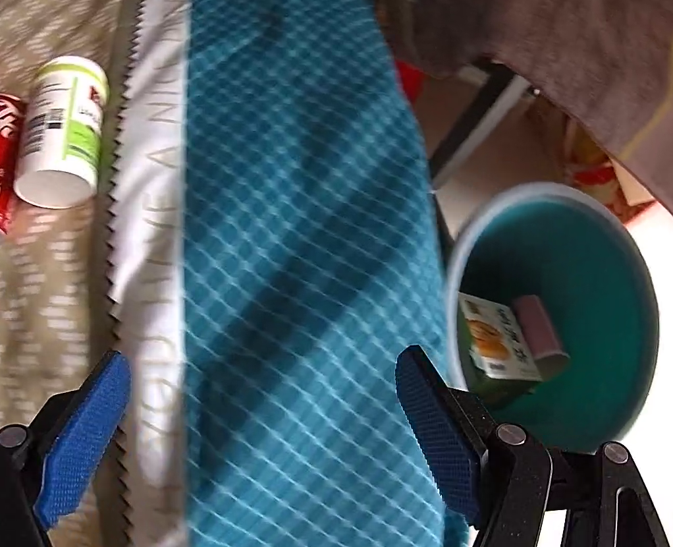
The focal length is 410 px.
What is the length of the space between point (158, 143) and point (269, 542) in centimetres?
23.0

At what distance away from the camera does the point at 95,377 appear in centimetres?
8.8

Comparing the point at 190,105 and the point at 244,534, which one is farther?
the point at 190,105

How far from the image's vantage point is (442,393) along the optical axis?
0.094m

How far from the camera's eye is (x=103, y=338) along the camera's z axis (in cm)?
18.3

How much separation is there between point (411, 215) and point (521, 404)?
0.298m

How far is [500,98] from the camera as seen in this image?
0.495 metres

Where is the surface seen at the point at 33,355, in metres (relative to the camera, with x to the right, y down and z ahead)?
(-0.164, 0.049, 0.174)

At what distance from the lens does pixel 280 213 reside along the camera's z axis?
224 millimetres

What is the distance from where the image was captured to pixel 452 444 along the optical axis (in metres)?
0.082

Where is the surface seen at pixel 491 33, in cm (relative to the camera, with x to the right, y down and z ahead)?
(17.6, -24.4, 35.2)

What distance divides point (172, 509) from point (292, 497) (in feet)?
0.190

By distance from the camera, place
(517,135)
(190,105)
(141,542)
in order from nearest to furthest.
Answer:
(141,542) < (190,105) < (517,135)

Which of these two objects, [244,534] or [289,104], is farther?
[289,104]

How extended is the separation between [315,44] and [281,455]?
0.264 m

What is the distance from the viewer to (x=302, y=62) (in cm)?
25.6

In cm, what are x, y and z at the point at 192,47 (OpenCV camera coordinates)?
(-9.6, -16.0, 24.1)

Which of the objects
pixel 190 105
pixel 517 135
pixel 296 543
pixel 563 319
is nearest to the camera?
pixel 296 543

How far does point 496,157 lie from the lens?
81.5 cm

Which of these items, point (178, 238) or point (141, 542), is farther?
point (178, 238)

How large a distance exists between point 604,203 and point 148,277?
2.697ft

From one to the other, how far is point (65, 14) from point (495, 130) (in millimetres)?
853

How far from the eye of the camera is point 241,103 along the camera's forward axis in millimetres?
239
